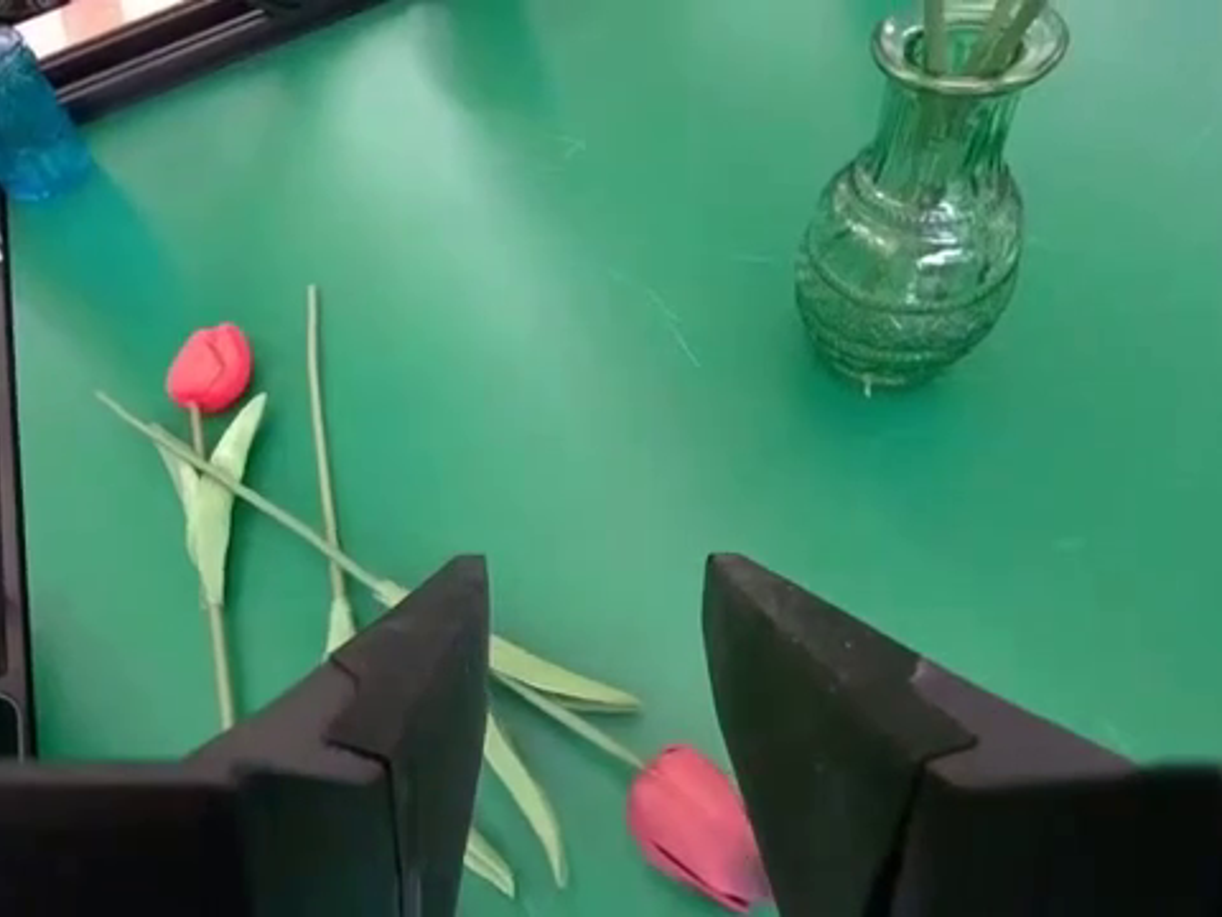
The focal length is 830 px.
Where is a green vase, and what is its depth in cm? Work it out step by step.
Location: (912, 243)
Edge pixels: (838, 174), (1022, 213)
Apparent size = √((1022 - 838)² + (213 - 174)²) = 188 px
True size ≈ 6.0 cm
Distance from the camera = focal length × true size / apparent size = 830 × 6.0 / 188 = 26.5 cm
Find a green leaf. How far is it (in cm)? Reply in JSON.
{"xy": [505, 760], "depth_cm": 26.2}
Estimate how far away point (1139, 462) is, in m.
0.29
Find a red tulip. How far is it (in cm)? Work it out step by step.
Location: (210, 373)
Edge pixels: (171, 368), (250, 368)
Apparent size = 250 - 171 = 79 px
True size ≈ 3.7 cm
Distance from the camera = focal length × true size / apparent size = 830 × 3.7 / 79 = 38.9 cm
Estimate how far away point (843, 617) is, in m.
0.09
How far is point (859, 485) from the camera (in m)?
0.31
